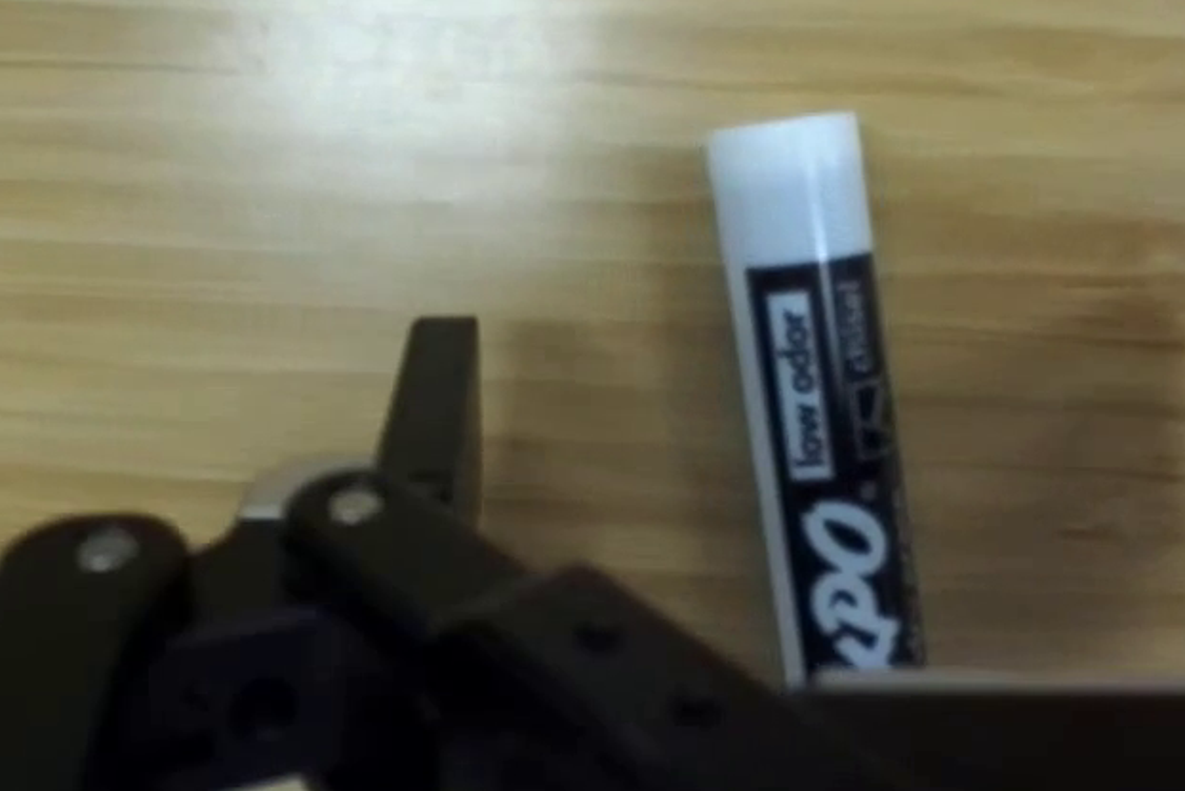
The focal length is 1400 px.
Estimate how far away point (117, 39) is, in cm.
18.5
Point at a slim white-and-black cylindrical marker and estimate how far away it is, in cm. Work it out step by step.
Position in the image: (787, 180)
Edges: (745, 409), (888, 388)
Apparent span = √((888 - 745)² + (409 - 388)²) = 145 px
True span ≈ 1.7 cm
Depth = focal length · true span / apparent span = 1400 · 1.7 / 145 = 16.4 cm
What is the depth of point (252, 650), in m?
0.111
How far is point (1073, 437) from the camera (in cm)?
17.7
